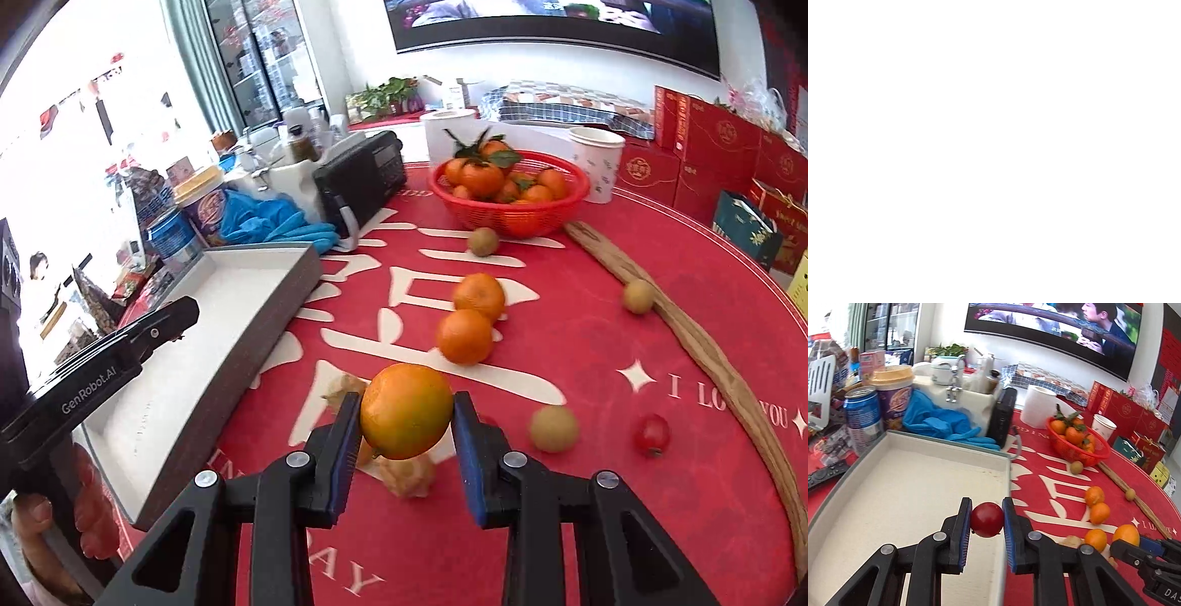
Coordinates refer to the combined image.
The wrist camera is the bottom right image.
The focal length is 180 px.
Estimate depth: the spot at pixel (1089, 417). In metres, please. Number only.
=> 1.311
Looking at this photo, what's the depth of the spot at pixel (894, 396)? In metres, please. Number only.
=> 0.242
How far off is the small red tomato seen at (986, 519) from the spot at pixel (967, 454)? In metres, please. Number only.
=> 0.177
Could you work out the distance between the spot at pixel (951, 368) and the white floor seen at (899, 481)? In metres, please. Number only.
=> 0.196
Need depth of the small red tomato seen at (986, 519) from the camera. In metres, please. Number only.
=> 0.098
